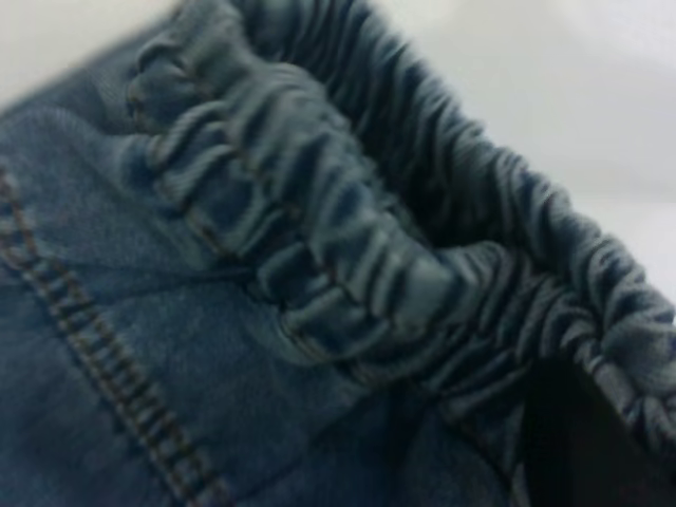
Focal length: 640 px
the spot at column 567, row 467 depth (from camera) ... 9 cm.
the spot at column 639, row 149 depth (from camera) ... 30 cm.
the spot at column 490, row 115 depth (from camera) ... 28 cm.
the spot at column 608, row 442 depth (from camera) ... 10 cm.
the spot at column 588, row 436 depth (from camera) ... 10 cm.
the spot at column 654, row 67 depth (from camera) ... 32 cm.
